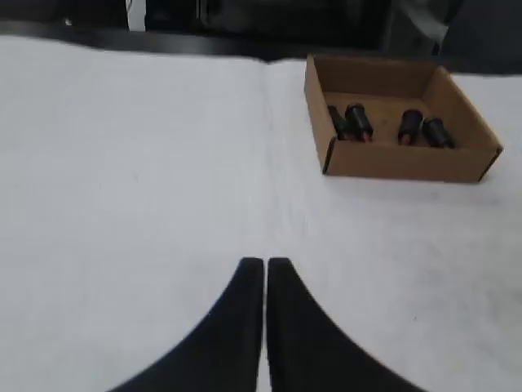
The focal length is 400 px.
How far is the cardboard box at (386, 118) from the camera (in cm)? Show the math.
True size ≈ 16.4 cm
Edge pixels: (309, 114), (486, 124)
Apparent size = √((486 − 309)² + (124 − 114)²) = 177 px
Depth = focal length × true size ÷ apparent size = 400 × 16.4 ÷ 177 = 37.1 cm
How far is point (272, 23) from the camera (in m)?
2.318
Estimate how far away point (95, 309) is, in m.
0.243
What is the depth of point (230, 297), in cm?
9.1
